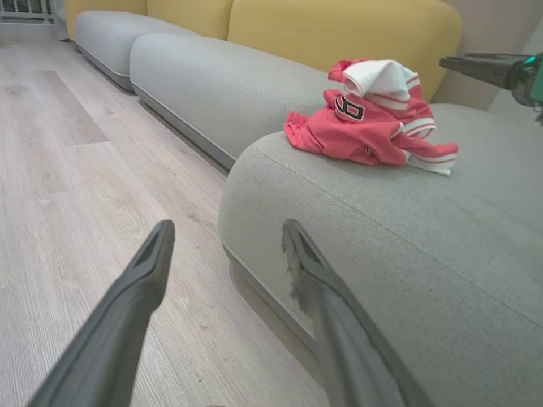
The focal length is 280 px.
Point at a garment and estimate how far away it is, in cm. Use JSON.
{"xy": [354, 130], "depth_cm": 40.6}
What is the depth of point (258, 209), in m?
0.49
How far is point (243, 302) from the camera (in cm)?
62.6
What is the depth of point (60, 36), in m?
2.89
